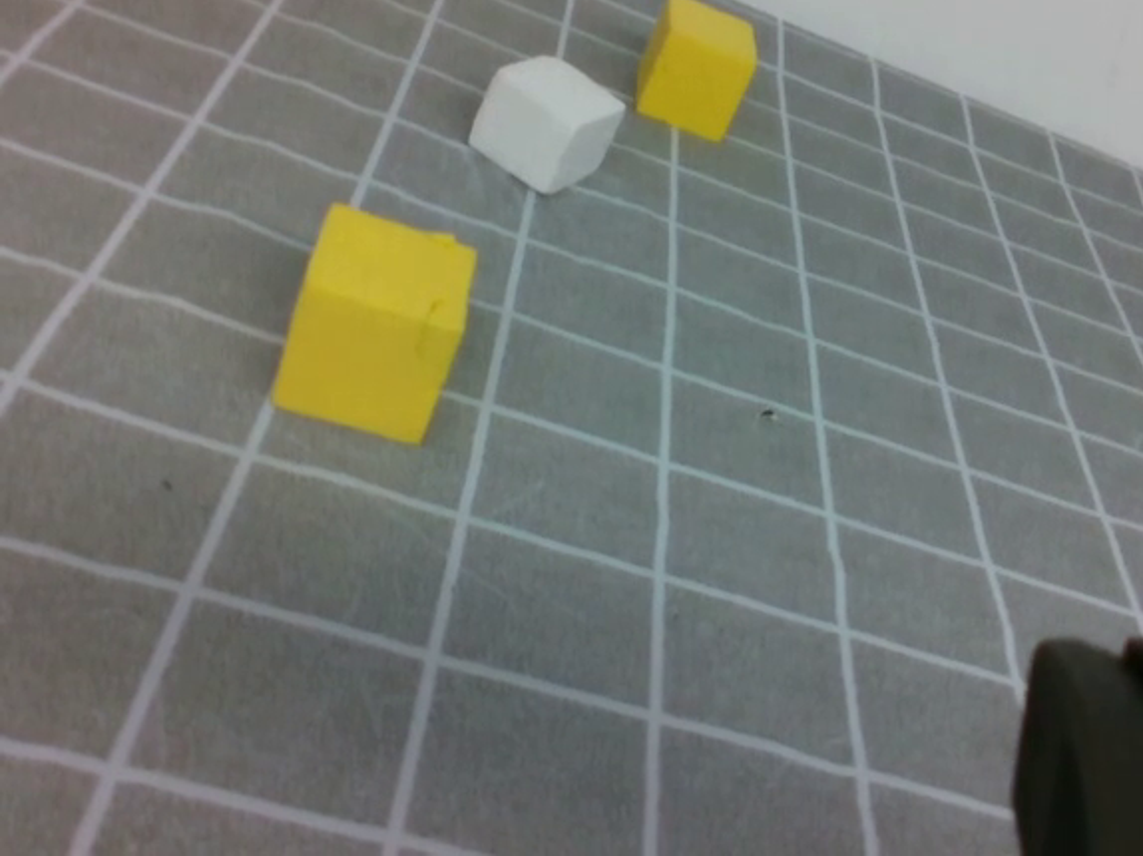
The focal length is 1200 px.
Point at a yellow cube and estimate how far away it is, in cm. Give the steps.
Position in the image: (377, 325)
Endpoints: (348, 424), (406, 225)
Apparent size = sqrt((406 - 348)^2 + (424 - 225)^2) = 207 px
Real size ≈ 4.7 cm
Depth = focal length * real size / apparent size = 1200 * 4.7 / 207 = 27.2 cm
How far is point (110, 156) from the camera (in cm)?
30.9
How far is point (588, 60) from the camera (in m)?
0.455
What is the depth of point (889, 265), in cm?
42.9
